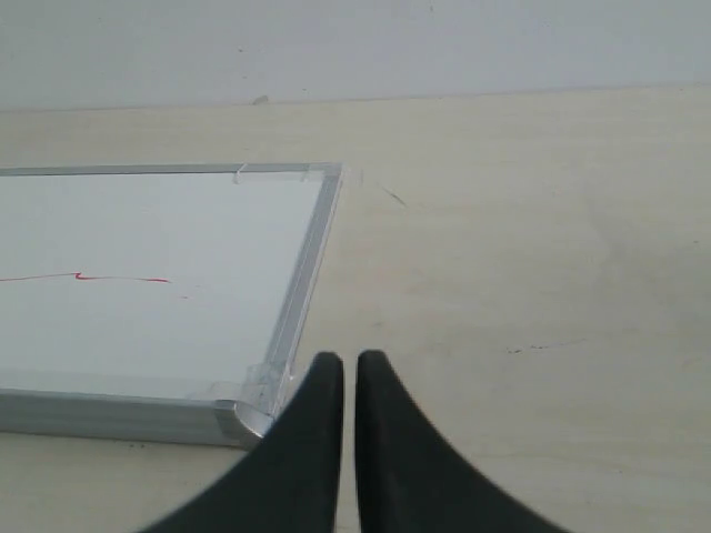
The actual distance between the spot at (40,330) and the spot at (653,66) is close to 25.5 inches.
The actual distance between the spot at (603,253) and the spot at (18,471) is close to 15.8 inches.
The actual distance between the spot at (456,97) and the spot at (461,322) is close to 14.8 inches.
